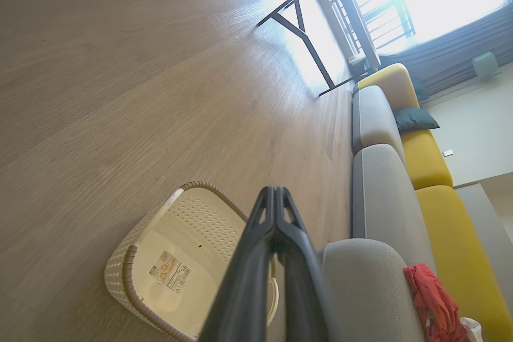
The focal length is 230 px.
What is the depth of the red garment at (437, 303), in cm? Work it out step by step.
Real size ≈ 9.5 cm
Edge pixels: (418, 310), (452, 298)
Size in the image = √((452 − 418)² + (310 − 298)²) = 36 px
Distance from the camera = focal length × real size ÷ size in the image = 230 × 9.5 ÷ 36 = 60.7 cm
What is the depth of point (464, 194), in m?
2.046
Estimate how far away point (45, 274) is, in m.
0.335
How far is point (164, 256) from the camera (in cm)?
47.9
